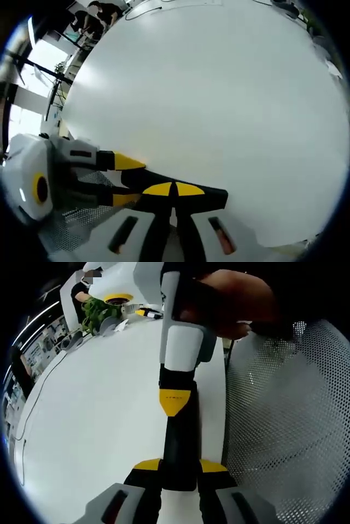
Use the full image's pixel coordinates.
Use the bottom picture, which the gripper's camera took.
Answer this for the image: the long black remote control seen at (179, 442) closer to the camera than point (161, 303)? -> Yes.
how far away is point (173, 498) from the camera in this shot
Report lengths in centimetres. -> The depth is 9.7 cm.
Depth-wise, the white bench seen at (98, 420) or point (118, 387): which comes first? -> The white bench seen at (98, 420) is in front.
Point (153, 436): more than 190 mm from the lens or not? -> No.
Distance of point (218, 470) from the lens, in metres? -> Close to 0.080 m.
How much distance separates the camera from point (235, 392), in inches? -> Roughly 6.6 in from the viewpoint.
